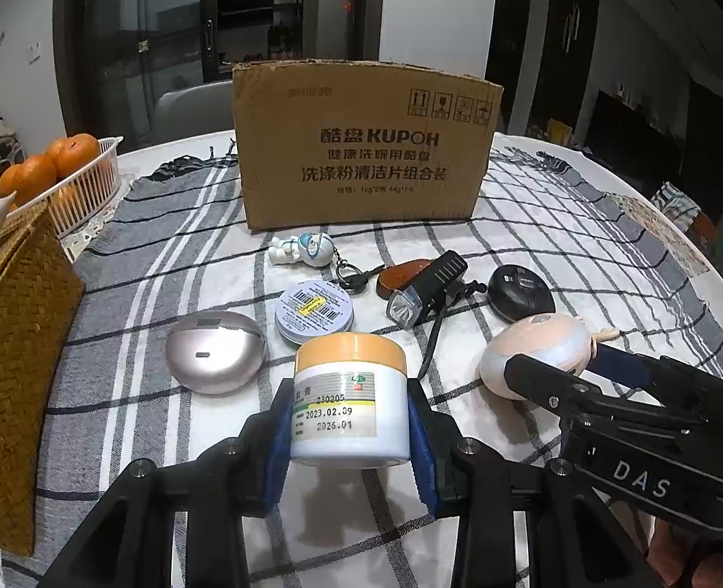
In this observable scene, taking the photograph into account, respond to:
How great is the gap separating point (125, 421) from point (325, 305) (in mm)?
149

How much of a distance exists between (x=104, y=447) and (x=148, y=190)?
348 millimetres

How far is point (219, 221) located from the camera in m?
0.296

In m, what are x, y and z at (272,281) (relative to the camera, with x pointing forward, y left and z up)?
(0.236, 0.068, 0.010)

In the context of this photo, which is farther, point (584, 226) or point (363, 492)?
point (584, 226)

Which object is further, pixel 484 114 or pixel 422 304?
pixel 484 114

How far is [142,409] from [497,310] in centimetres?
25.4

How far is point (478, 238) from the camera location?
0.303 metres

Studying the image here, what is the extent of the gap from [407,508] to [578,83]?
11.586ft

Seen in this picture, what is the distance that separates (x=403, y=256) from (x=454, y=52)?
5.079 ft

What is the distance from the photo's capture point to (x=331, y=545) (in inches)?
4.42

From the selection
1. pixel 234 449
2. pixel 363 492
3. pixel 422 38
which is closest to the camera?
pixel 234 449

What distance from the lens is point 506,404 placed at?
0.174 metres

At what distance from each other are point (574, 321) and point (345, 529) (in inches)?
6.41

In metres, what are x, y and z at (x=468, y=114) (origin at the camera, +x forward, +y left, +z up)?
(0.235, -0.095, 0.158)

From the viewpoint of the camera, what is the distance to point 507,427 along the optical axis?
0.532 ft

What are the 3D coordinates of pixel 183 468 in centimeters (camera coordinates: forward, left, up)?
(6.7, 4.8, -4.7)

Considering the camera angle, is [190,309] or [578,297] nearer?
[190,309]

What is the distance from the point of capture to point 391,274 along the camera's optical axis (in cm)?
23.6

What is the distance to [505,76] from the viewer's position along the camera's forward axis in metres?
2.356

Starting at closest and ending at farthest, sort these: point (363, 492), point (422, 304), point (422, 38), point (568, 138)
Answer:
point (363, 492)
point (422, 304)
point (422, 38)
point (568, 138)

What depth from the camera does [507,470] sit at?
6.4 cm

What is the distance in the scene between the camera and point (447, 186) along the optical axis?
287 mm
